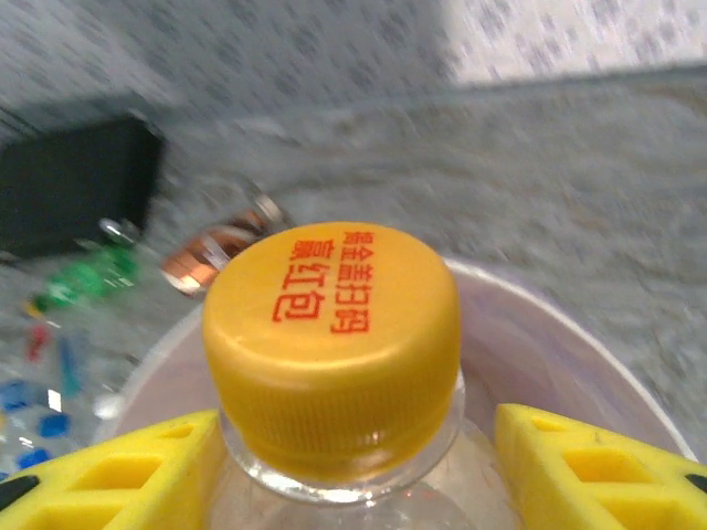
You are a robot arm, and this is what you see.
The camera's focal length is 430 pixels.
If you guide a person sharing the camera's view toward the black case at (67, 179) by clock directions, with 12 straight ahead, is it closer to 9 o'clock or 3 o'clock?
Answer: 9 o'clock
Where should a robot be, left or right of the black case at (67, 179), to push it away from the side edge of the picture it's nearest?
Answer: left
